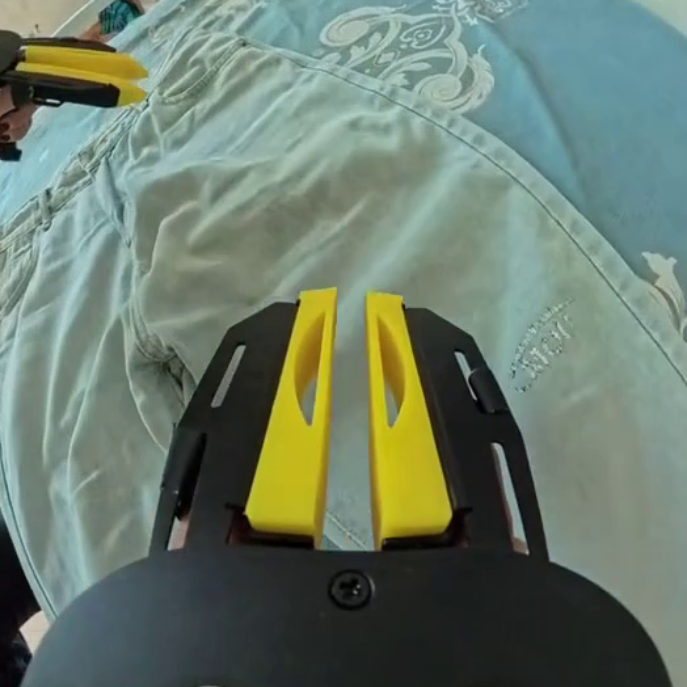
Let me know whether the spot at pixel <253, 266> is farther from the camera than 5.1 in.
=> Yes
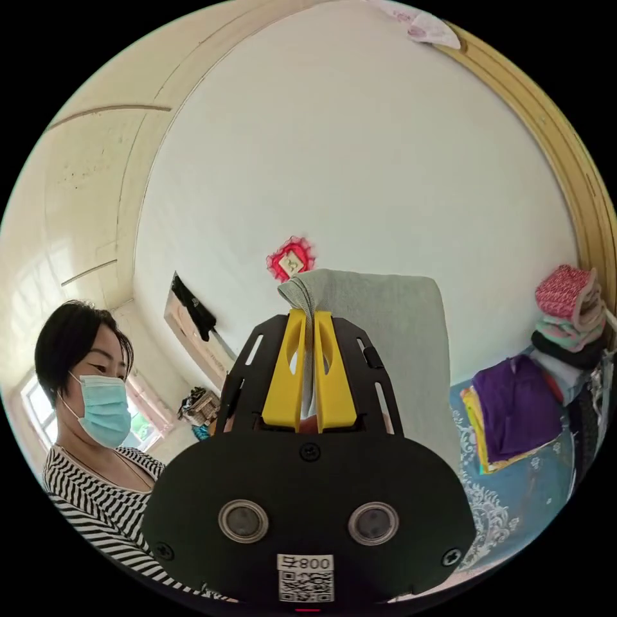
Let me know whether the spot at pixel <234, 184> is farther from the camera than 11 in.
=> Yes
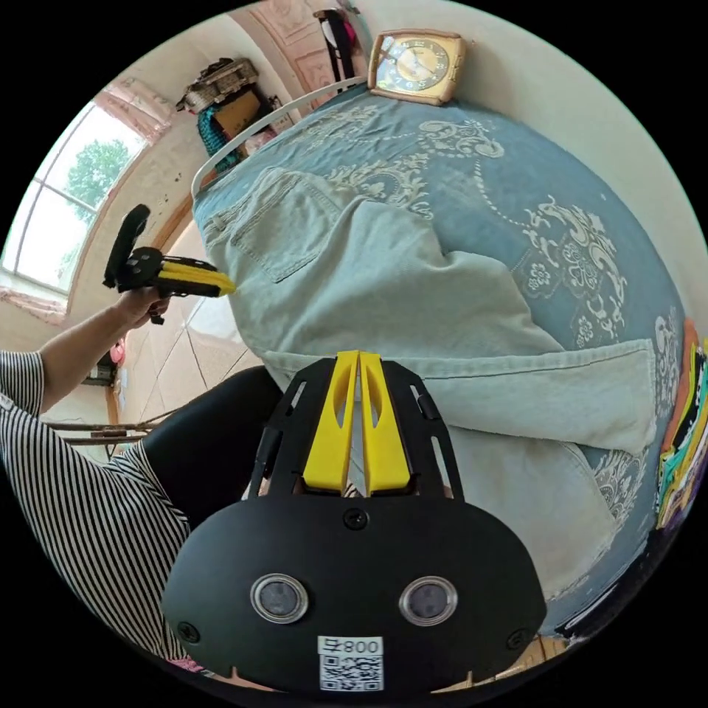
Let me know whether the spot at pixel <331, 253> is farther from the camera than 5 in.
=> Yes
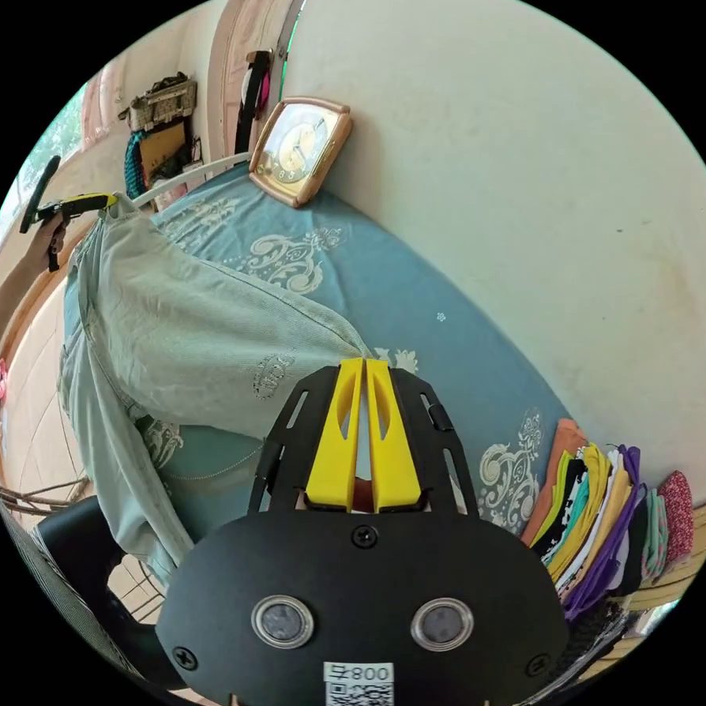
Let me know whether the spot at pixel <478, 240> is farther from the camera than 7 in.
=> Yes
